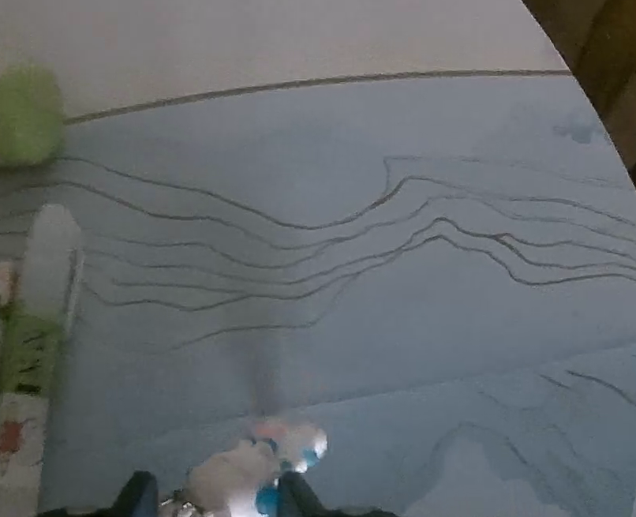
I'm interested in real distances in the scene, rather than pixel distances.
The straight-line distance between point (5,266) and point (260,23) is 17.4 centimeters.
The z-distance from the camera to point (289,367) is 20.2 centimeters.
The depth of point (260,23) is 28.4 centimeters.
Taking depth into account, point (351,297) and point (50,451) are 12.2 centimeters apart.
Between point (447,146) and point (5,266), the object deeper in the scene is point (447,146).
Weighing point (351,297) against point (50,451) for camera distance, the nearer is point (50,451).
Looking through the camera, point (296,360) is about 20.3 centimeters away.
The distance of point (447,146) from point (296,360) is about 11.9 centimeters.
